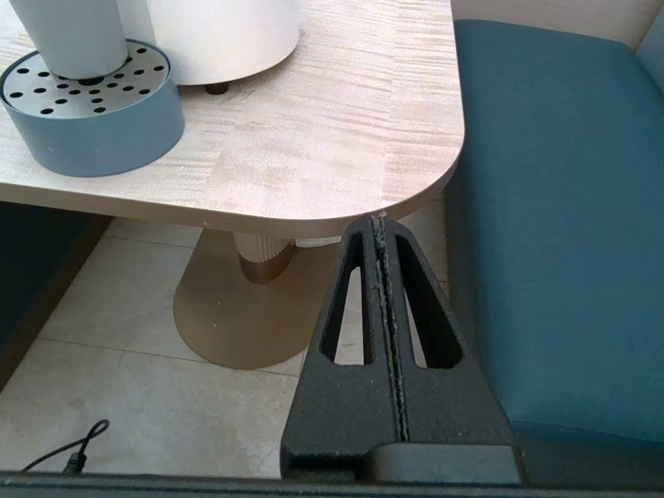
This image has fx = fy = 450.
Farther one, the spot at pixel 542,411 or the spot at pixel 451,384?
The spot at pixel 542,411 is the farther one.
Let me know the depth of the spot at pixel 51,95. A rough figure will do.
32 cm.
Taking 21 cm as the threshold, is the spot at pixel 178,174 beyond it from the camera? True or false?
true
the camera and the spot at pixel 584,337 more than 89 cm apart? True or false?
false
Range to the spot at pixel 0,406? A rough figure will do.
About 96 cm.
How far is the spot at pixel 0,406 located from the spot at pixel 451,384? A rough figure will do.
About 119 cm, straight-line.
